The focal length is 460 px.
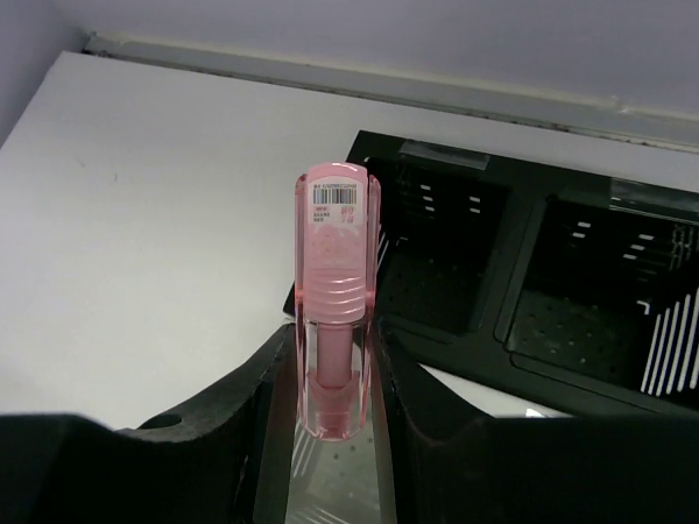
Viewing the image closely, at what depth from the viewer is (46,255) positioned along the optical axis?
17.75 inches

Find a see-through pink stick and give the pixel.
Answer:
(336,292)

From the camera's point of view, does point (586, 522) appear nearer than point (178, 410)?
Yes

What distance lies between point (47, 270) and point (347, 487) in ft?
1.16

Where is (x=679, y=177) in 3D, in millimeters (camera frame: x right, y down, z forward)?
(236, -60, 326)

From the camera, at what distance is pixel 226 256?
39.8 centimetres

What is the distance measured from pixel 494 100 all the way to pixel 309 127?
167mm

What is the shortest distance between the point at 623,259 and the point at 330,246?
17.4 cm

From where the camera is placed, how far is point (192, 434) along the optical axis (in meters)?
0.06

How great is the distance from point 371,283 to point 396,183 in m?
0.13

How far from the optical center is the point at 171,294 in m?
0.40

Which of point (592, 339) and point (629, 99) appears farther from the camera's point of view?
point (629, 99)

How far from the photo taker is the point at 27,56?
55.0 cm

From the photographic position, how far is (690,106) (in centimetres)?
34.6

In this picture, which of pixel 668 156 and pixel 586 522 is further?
pixel 668 156

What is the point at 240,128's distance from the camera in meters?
0.45

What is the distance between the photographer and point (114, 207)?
45.0 centimetres

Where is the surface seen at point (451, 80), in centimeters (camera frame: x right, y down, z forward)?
(9.3, -16.6, 42.3)
